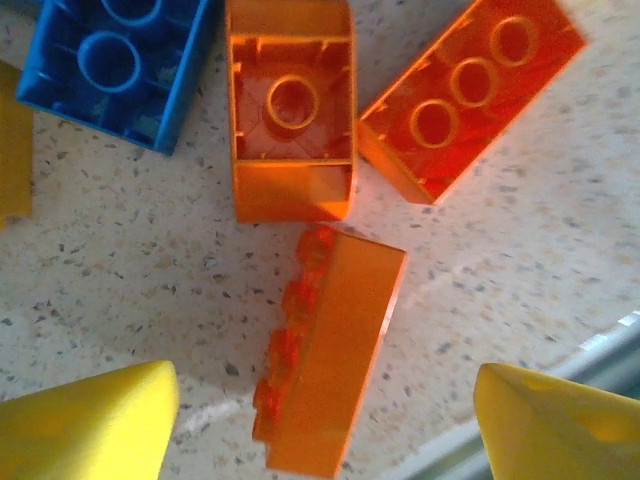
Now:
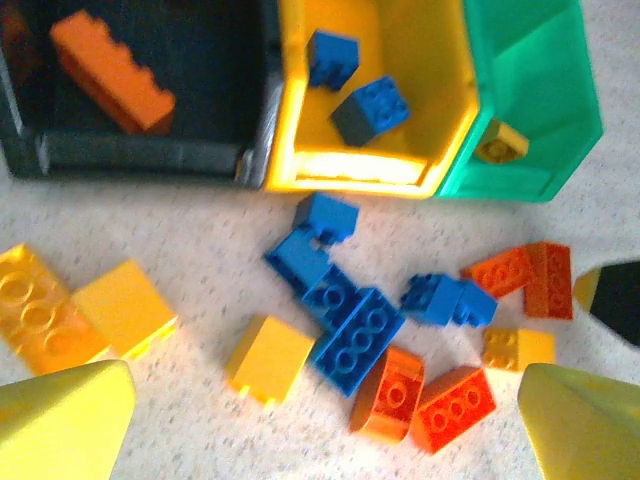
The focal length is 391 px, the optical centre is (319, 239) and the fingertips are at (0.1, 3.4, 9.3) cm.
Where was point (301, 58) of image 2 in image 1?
out of view
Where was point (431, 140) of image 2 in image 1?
out of view
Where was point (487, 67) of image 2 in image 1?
out of view
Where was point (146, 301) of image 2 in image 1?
out of view
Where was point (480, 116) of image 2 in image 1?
out of view
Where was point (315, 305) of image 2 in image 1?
out of view
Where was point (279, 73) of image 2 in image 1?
out of view
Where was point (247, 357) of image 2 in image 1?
out of view
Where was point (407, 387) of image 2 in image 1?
[315, 70]
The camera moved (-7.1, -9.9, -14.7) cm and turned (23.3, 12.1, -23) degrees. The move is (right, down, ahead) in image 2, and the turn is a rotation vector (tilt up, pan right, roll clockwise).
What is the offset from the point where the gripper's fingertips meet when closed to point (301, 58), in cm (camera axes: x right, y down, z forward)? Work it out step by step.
Match in image 1: out of view, so can't triangulate
Depth ≈ 18.8 cm
Right of the camera = (x - centre x) × depth / focal length = (301 - 319) × 18.8 / 391 = -0.9 cm
Down from the camera = (y - centre y) × depth / focal length = (58 - 239) × 18.8 / 391 = -8.7 cm
From the fingertips = (right, down, depth) - fingertips = (-0.9, -8.7, 18.8) - (0.1, 3.4, 9.3) = (-1.0, -12.1, 9.5) cm
Between the fingers? no
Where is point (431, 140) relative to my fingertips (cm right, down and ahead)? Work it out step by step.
Match in image 1: out of view, so can't triangulate
Depth ≈ 25.4 cm
Right of the camera = (x - centre x) × depth / focal length = (431 - 319) × 25.4 / 391 = 7.3 cm
Down from the camera = (y - centre y) × depth / focal length = (140 - 239) × 25.4 / 391 = -6.4 cm
From the fingertips = (right, down, depth) - fingertips = (7.3, -6.4, 25.4) - (0.1, 3.4, 9.3) = (7.2, -9.8, 16.1) cm
Between the fingers? no
